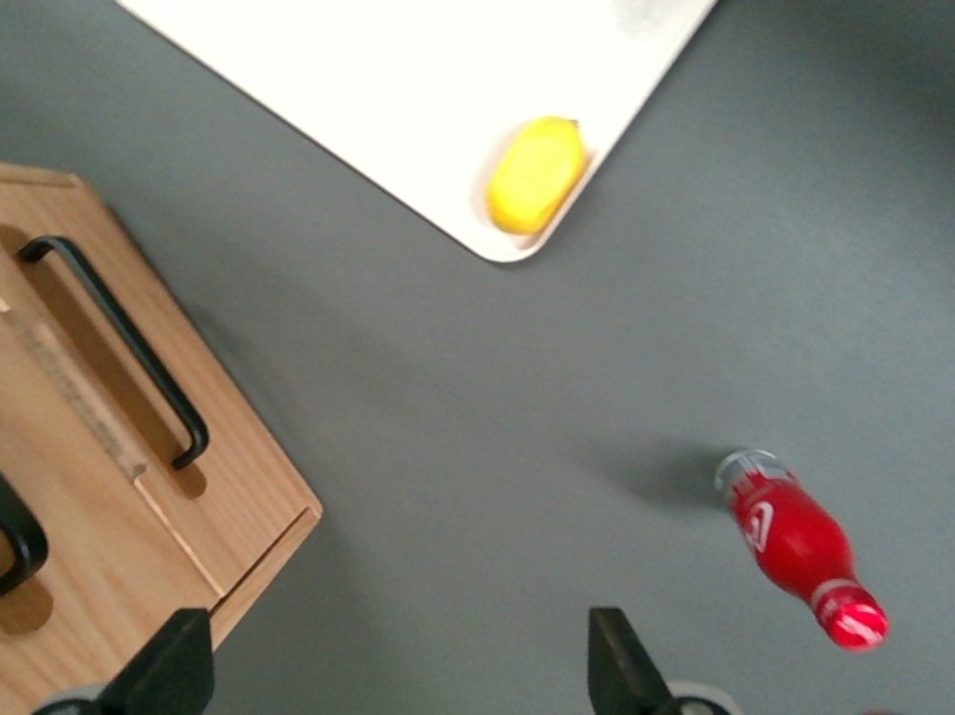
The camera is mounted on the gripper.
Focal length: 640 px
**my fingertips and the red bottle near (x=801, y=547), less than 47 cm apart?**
Yes.

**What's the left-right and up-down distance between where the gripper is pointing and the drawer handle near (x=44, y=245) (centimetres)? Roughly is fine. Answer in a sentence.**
Aiming the tool tip at the drawer handle near (x=44, y=245) without moving forward requires 23 cm to the left and 12 cm up.

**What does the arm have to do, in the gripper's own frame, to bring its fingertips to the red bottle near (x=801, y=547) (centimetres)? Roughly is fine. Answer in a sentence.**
The hand-frame displacement from the fingertips to the red bottle near (x=801, y=547) is 22 cm to the right, 6 cm down and 21 cm forward.

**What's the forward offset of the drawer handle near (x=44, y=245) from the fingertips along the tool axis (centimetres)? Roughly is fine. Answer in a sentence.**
Along the tool axis, the drawer handle near (x=44, y=245) sits beyond the tool tip by 26 cm.

